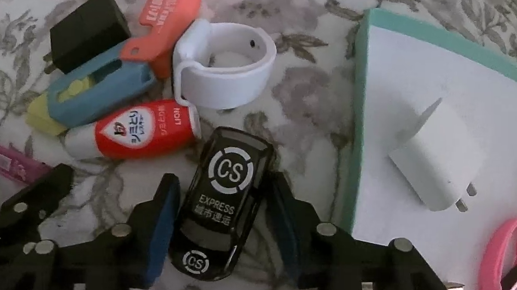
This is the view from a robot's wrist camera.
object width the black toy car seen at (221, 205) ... 3.0 cm
